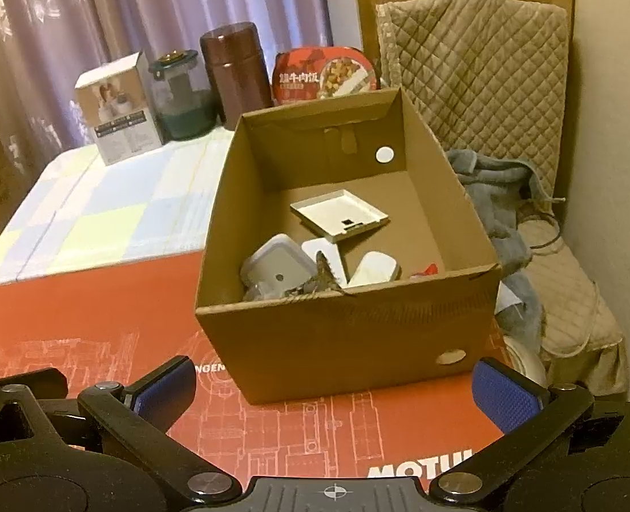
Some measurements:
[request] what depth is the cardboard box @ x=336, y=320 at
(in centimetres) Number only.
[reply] 29.5
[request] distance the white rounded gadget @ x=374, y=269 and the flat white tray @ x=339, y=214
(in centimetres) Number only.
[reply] 11.4
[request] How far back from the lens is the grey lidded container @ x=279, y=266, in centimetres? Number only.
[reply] 41.9
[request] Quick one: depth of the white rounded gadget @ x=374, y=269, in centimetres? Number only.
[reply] 44.7
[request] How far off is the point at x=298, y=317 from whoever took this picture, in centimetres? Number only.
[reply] 29.2
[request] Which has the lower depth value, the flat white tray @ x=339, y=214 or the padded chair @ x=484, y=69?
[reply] flat white tray
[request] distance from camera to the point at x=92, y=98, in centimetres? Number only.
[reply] 70.4
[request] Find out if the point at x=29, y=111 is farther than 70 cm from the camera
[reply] yes
